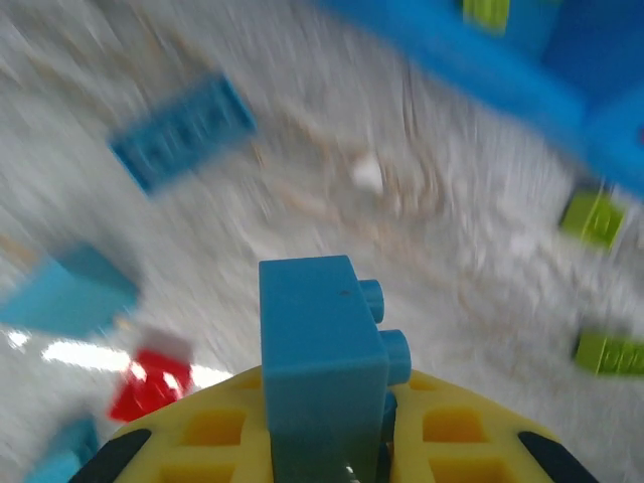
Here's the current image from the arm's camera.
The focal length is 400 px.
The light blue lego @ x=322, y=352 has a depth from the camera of 0.060 m.
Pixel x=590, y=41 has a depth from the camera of 0.231 m.
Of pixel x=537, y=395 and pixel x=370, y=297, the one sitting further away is pixel x=537, y=395.
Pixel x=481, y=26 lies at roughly 0.234 m from the camera.
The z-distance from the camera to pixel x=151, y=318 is 0.216 m.
